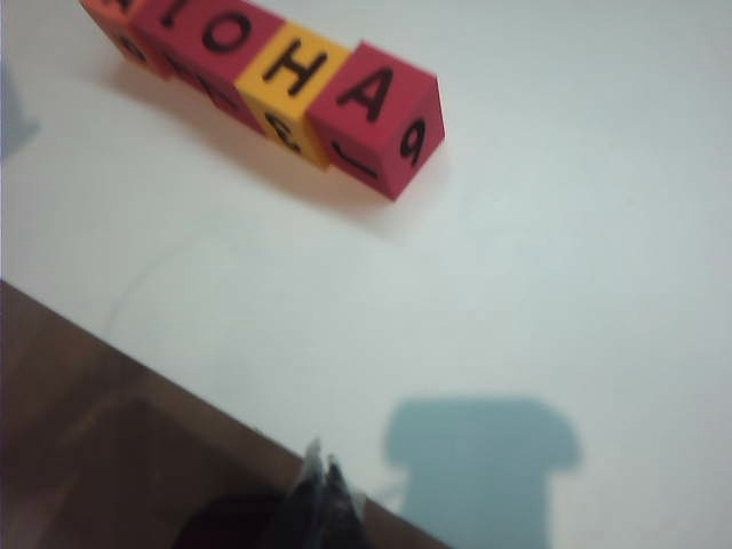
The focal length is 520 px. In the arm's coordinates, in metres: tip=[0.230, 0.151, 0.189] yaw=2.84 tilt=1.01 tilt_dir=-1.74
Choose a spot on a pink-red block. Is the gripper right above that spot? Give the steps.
Pink-red block: at (209, 39)
Where the gripper would land: (431, 503)
Error right in the picture: about -0.115 m
Error up in the picture: about 0.247 m
Picture right, in the arm's axes = (cos(yaw), sin(yaw)) = (cos(2.84), sin(2.84)) = (-0.955, 0.297)
Picture up, in the arm's axes = (-sin(yaw), cos(yaw)) = (-0.297, -0.955)
Move = error right * picture right + error up * picture up = -0.115 * (-0.955, 0.297) + 0.247 * (-0.297, -0.955) = (0.036, -0.270) m
New position = tip + move = (0.230, 0.151) + (0.036, -0.270) = (0.266, -0.119) m
Length of the move = sqrt(0.036^2 + (-0.270)^2) = 0.272 m
Lined up (within 0.02 m)? 0.272 >= 0.02, so no
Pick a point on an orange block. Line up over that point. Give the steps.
Orange block: at (112, 16)
Where the gripper would land: (431, 503)
Error right in the picture: about -0.187 m
Error up in the picture: about 0.282 m
Picture right, in the arm's axes = (cos(yaw), sin(yaw)) = (cos(2.84), sin(2.84)) = (-0.955, 0.297)
Picture up, in the arm's axes = (-sin(yaw), cos(yaw)) = (-0.297, -0.955)
Move = error right * picture right + error up * picture up = -0.187 * (-0.955, 0.297) + 0.282 * (-0.297, -0.955) = (0.095, -0.325) m
New position = tip + move = (0.230, 0.151) + (0.095, -0.325) = (0.325, -0.174) m
Length of the move = sqrt(0.095^2 + (-0.325)^2) = 0.339 m
Already lined up (within 0.02 m)? 0.339 >= 0.02, so no
